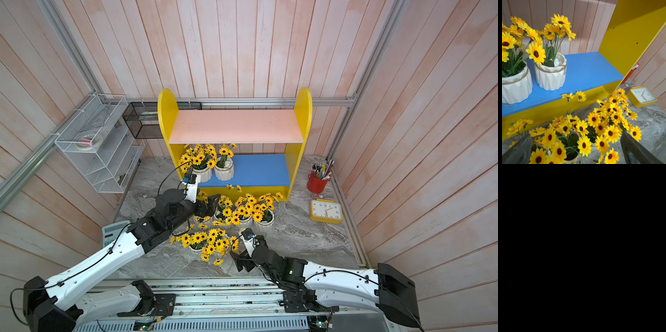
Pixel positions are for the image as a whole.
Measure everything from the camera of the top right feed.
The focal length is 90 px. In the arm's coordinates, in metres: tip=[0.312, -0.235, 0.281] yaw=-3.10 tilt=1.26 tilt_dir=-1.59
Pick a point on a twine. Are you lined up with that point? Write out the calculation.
Twine: pixel (551, 71)
Spot straight below the gripper: (564, 157)
Error right in the image ≈ -0.053 m
Error up in the image ≈ 0.155 m
Image right, in the arm's axes = (cos(yaw), sin(yaw)) = (cos(-3.10), sin(-3.10)) = (-0.999, -0.042)
Image up, in the arm's axes = (-sin(yaw), cos(yaw)) = (0.042, -0.999)
Move = error right × image right + error up × image up = -0.053 × (-0.999, -0.042) + 0.155 × (0.042, -0.999) = (0.059, -0.153) m
New position = tip + move = (0.312, -0.235) + (0.059, -0.153) = (0.371, -0.388) m
Distance to move = √(0.059² + (-0.153)²) = 0.164 m
Lined up (within 0.02 m)? 0.164 ≥ 0.02, so no
